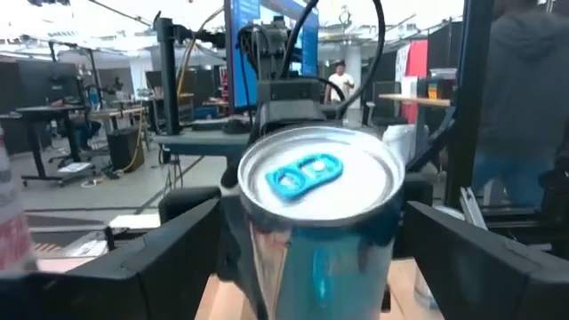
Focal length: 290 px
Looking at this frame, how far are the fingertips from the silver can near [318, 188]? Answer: around 1.5 cm
